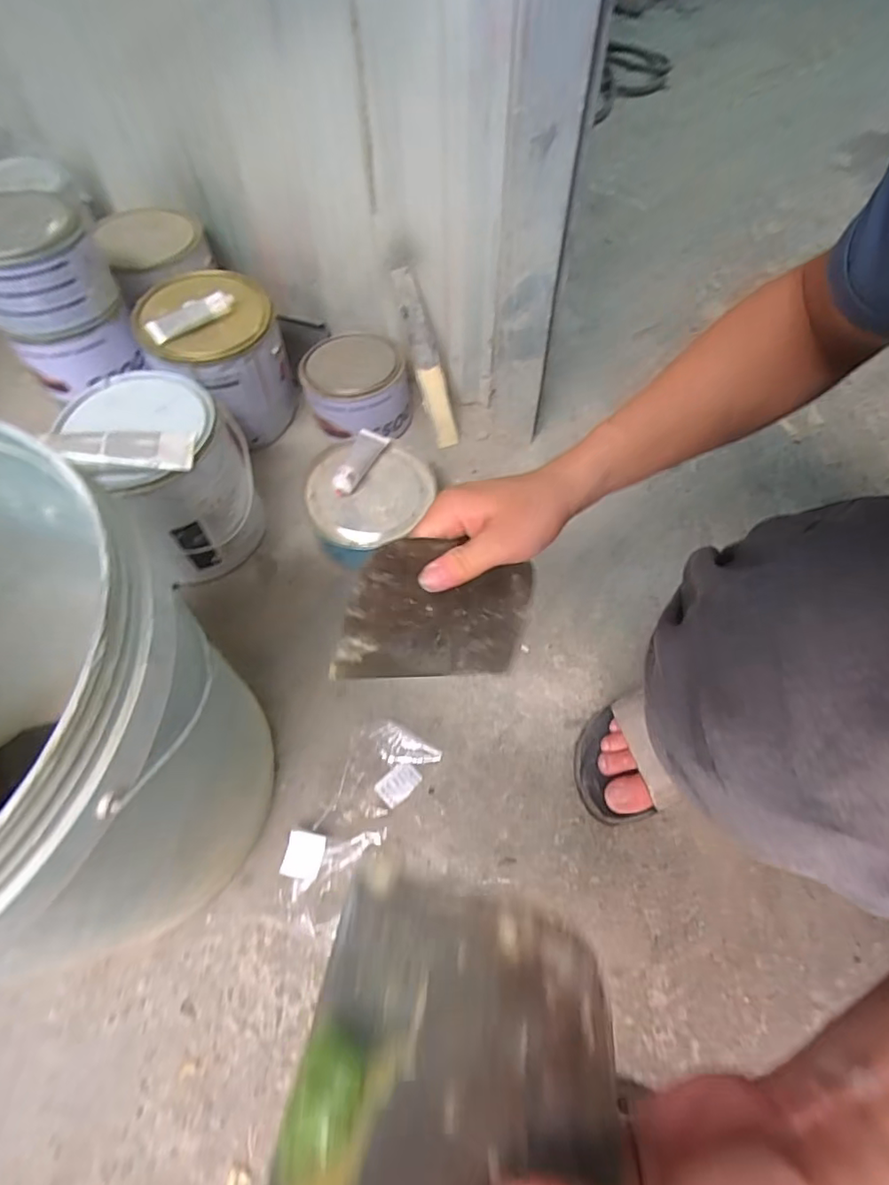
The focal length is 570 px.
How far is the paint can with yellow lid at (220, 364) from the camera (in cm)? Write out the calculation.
Edges: (143, 298), (293, 420)
Physical span parallel to the image plane ≈ 24.5 cm
Apparent span = sqrt((293 - 143)^2 + (420 - 298)^2) = 193 px
Distance = focal length * physical span / apparent span = 570 * 24.5 / 193 = 72.4 cm
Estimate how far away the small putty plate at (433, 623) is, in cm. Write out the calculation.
Edges: (346, 606), (530, 605)
Physical span parallel to the image plane ≈ 13.4 cm
Apparent span = sqrt((530 - 346)^2 + (606 - 605)^2) = 184 px
Distance = focal length * physical span / apparent span = 570 * 13.4 / 184 = 41.5 cm
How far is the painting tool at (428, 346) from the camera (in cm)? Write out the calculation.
Edges: (401, 265), (449, 448)
Physical span parallel to the image plane ≈ 24.5 cm
Apparent span = sqrt((449 - 401)^2 + (448 - 265)^2) = 189 px
Distance = focal length * physical span / apparent span = 570 * 24.5 / 189 = 73.9 cm
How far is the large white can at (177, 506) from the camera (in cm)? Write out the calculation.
Edges: (100, 381), (248, 560)
Physical span parallel to the image plane ≈ 25.9 cm
Apparent span = sqrt((248 - 100)^2 + (560 - 381)^2) = 232 px
Distance = focal length * physical span / apparent span = 570 * 25.9 / 232 = 63.6 cm
